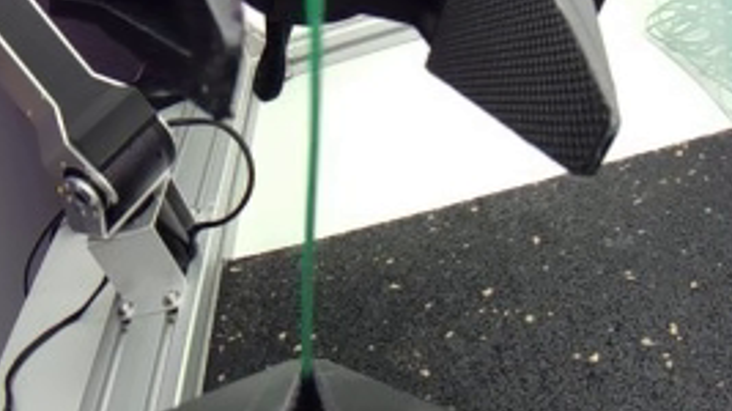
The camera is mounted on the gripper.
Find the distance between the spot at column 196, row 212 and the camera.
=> 50.9 centimetres
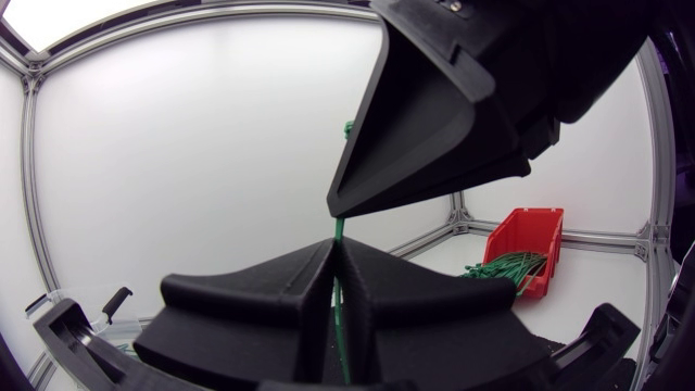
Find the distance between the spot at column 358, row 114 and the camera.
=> 8.2 centimetres
